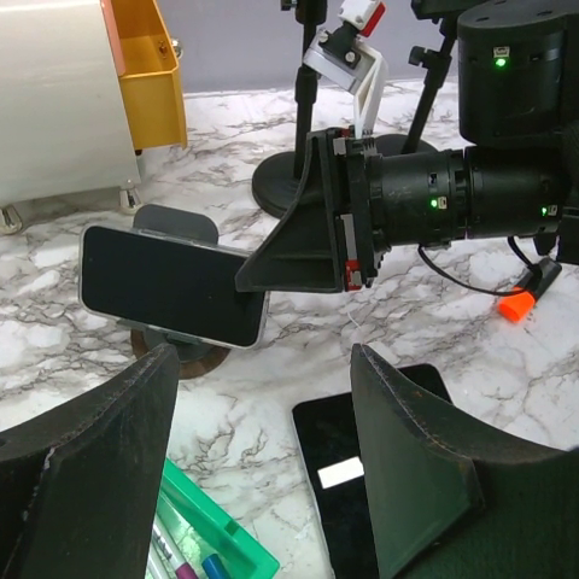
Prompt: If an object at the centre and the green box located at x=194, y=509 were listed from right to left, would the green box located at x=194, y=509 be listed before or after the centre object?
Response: After

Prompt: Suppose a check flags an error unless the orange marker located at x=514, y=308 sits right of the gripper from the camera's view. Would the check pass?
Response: Yes

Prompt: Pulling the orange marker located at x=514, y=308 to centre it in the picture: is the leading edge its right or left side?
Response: Left

